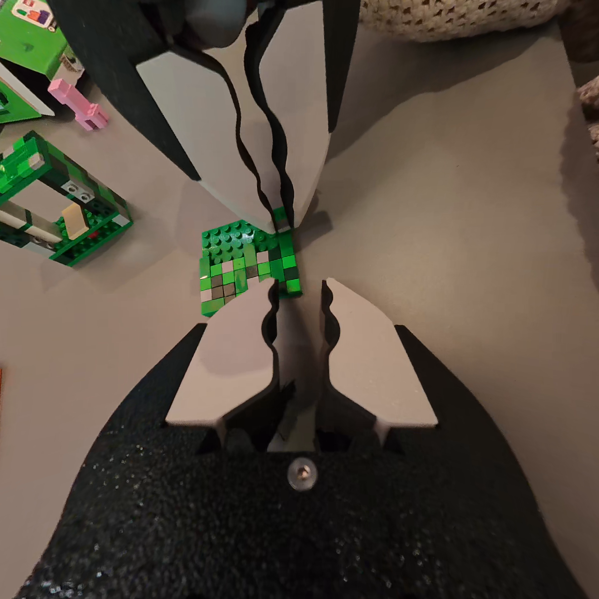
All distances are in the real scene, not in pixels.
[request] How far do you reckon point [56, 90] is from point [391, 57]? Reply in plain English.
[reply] Straight line: 294 millimeters.
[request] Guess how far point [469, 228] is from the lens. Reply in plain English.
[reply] It's about 140 millimeters away.
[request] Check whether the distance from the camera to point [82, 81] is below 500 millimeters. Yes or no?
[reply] Yes.
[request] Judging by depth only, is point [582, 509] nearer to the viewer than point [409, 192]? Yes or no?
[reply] Yes.
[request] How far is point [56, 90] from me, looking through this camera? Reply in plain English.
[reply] It's about 229 millimeters away.
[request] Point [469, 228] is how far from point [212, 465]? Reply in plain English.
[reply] It's about 161 millimeters.
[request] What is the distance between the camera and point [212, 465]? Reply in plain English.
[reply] Somewhere near 51 millimeters.
